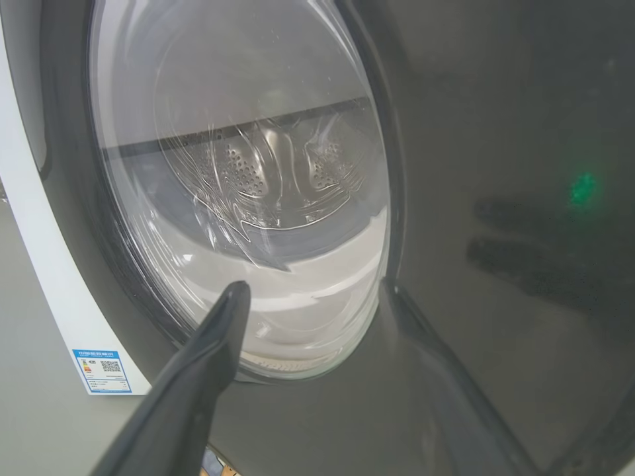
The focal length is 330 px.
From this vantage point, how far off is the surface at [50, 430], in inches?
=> 19.6
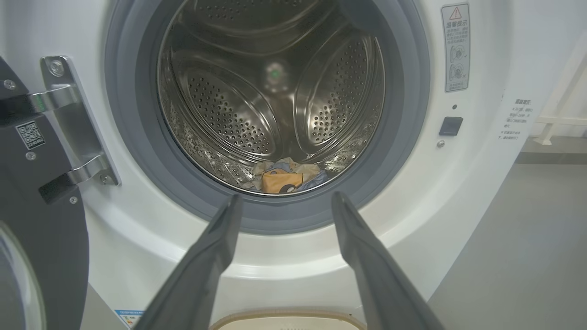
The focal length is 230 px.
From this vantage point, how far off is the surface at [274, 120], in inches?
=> 21.4
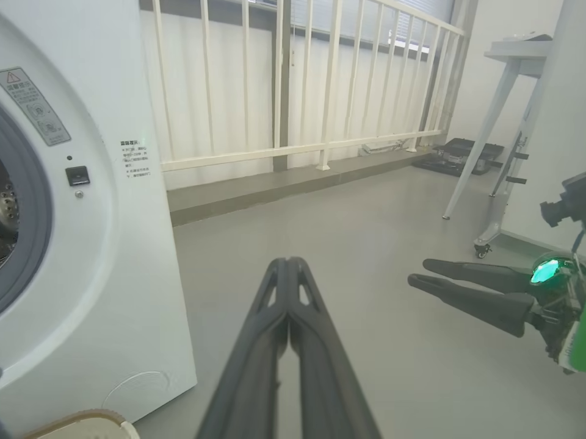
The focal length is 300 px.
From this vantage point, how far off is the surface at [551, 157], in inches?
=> 39.2
